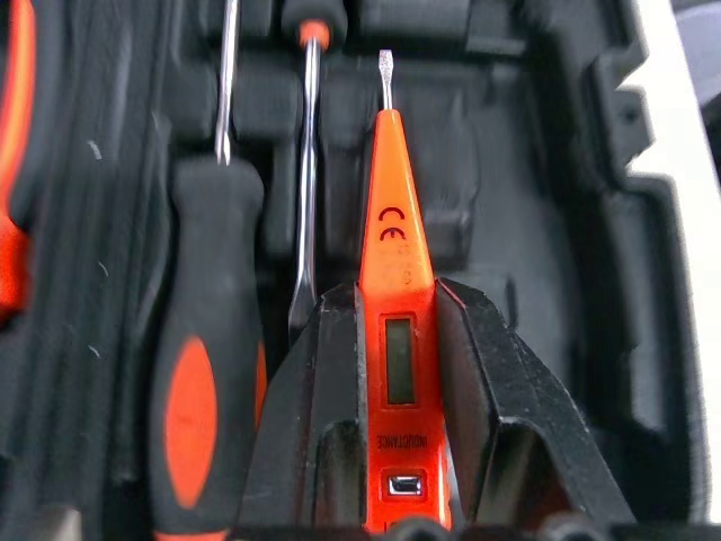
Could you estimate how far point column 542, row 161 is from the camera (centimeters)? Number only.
14.3

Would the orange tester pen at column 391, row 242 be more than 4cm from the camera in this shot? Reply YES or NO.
YES

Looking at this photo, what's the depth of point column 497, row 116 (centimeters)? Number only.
14.5

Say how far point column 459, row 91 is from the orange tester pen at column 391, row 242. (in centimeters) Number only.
5.6

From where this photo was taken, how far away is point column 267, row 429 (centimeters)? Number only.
6.0

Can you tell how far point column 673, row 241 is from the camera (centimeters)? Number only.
11.7

